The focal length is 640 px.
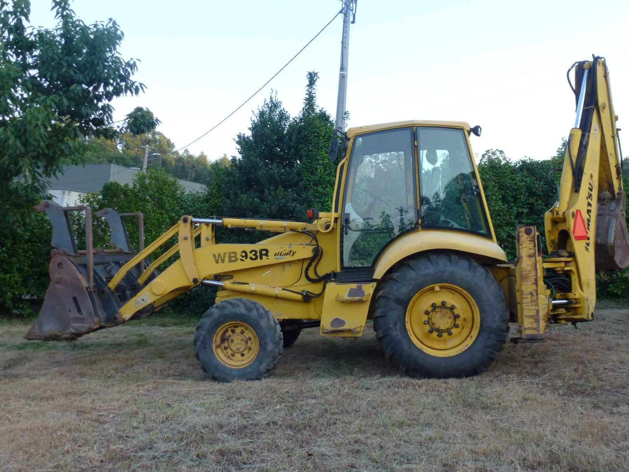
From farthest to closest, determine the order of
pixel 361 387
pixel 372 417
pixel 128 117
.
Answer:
pixel 128 117
pixel 361 387
pixel 372 417

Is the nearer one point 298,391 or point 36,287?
point 298,391

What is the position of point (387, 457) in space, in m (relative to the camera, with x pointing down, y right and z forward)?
(1.31, 0.43, 3.78)

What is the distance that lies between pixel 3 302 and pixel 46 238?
4.39 ft

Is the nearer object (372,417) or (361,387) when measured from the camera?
(372,417)

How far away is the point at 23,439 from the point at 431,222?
389 centimetres

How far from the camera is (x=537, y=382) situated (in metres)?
5.55

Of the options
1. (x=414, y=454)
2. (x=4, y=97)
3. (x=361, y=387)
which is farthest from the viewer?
(x=4, y=97)

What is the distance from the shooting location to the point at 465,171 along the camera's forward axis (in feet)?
20.4

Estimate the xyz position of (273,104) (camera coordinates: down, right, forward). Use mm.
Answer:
(-2306, -727, 11275)

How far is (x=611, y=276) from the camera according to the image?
10.9m

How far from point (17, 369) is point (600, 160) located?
21.8 feet

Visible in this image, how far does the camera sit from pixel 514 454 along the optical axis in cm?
371

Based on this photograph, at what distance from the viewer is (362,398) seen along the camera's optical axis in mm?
5031

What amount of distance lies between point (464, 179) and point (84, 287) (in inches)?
158

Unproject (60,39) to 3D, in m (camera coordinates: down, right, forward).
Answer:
(-2.89, -3.75, 9.43)

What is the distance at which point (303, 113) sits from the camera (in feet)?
37.4

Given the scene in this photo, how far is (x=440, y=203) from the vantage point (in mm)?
6147

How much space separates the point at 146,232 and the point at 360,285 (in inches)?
259

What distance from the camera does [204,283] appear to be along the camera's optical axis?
6690 mm

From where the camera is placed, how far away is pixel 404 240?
6039mm

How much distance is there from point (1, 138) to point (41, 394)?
4.09 m

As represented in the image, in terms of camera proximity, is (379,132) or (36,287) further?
(36,287)
